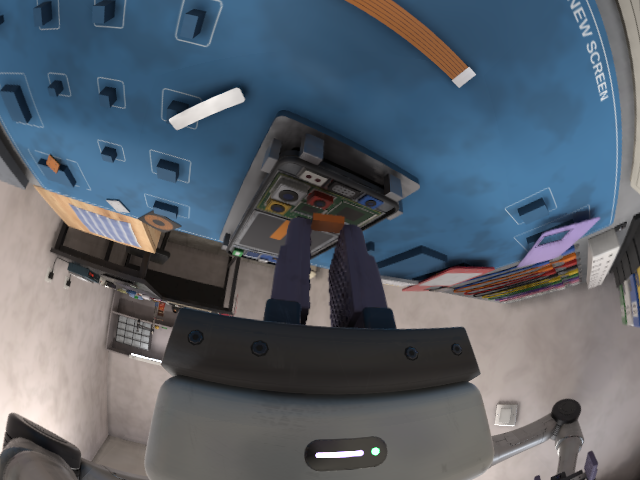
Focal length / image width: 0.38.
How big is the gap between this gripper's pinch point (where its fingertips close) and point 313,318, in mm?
1887

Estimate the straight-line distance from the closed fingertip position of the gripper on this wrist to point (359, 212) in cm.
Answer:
3.6

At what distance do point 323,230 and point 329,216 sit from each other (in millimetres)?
11

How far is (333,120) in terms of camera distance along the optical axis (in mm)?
105

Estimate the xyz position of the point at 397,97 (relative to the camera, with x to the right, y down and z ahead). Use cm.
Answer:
(3.3, -6.2, 8.9)

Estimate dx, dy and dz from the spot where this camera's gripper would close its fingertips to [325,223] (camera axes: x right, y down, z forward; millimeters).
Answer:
(2, -12, -17)

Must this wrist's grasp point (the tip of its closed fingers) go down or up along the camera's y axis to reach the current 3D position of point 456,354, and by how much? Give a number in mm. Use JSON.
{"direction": "down", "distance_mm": 32}

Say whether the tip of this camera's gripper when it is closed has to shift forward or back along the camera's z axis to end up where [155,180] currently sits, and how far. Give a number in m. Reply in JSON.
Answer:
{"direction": "forward", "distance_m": 0.020}

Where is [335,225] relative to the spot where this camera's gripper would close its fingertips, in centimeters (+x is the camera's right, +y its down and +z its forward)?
(0.7, -1.2, -1.6)

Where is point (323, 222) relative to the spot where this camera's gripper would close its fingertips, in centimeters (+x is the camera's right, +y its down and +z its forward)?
(0.1, -1.3, -1.8)

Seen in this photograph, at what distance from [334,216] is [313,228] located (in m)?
0.013

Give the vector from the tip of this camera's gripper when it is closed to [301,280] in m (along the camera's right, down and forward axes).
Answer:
(-0.007, 0.010, -0.044)

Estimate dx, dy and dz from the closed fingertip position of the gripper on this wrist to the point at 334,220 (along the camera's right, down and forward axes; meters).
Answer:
(0.006, -0.014, -0.019)

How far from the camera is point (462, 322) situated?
0.824 meters

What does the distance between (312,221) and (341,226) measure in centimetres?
1.4

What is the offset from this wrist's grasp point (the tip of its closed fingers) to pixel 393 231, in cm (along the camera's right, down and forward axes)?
(6.4, -1.2, 7.6)

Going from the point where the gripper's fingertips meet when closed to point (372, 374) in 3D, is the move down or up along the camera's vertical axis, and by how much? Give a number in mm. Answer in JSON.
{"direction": "down", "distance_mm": 31}

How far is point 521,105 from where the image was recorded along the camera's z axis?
0.074 meters

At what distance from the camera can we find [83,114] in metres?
0.083

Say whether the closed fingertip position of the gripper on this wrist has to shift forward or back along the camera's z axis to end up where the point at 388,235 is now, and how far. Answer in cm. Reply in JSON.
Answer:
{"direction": "forward", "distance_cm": 8.4}
